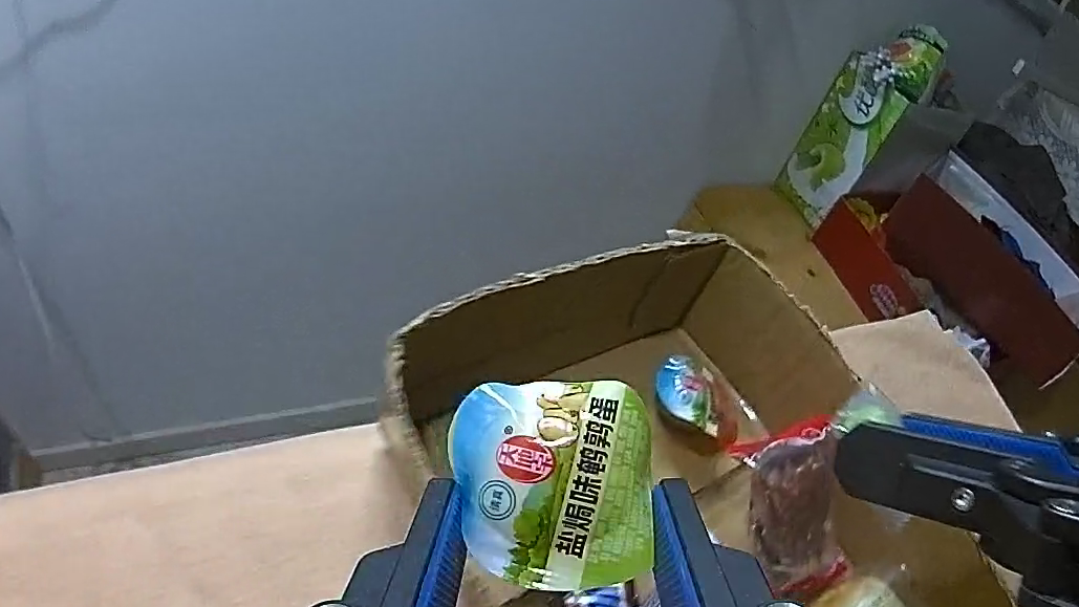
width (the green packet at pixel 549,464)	3 centimetres
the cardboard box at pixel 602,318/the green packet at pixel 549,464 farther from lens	the cardboard box
